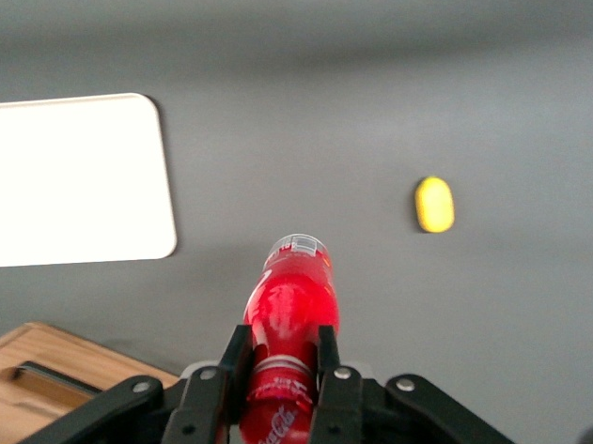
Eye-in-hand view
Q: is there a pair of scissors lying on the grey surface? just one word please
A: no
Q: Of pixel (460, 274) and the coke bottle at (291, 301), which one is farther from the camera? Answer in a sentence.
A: Depth comparison of the coke bottle at (291, 301) and pixel (460, 274): the farther is pixel (460, 274).
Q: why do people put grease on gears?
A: grease cuts down friction and wear where the gear teeth rub together.
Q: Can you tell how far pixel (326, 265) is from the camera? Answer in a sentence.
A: From the lens, pixel (326, 265) is about 0.249 metres away.
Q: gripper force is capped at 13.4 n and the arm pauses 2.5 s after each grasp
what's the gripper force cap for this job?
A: the gripper force is capped at 13.4 n.
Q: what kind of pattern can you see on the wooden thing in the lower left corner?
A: it has a light brown wood grain pattern.
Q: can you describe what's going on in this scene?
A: a black gripper is at the bottom of the view, with a red bottle between its fingers. on the grey surface there's a white rounded-corner panel at the left and a small yellow object at the right. part of a wooden item with a dark handle shows in the lower left.
